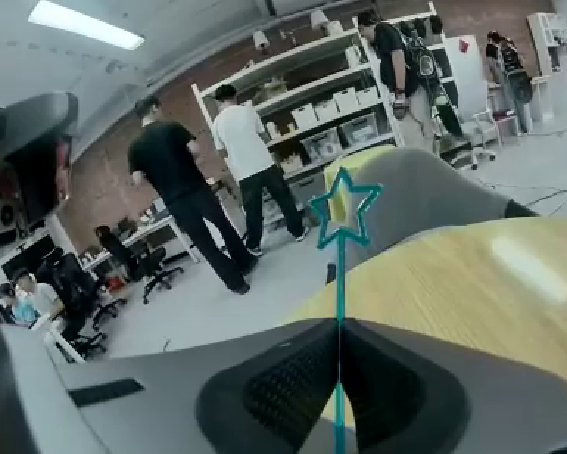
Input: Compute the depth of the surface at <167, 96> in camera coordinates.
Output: Approximately 3.10 m.
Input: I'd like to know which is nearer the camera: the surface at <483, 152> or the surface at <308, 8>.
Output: The surface at <483, 152> sits closer.
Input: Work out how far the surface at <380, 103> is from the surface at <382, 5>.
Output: About 1.73 m, straight-line.
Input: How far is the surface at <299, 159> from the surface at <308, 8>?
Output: Looks like 2.20 m.
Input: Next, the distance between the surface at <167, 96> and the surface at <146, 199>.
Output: About 1.76 m apart.
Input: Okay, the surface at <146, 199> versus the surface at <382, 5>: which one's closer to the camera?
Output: The surface at <382, 5> is nearer the lens.
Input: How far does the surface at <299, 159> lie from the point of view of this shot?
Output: 2.57 m.
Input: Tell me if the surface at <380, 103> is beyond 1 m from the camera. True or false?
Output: True
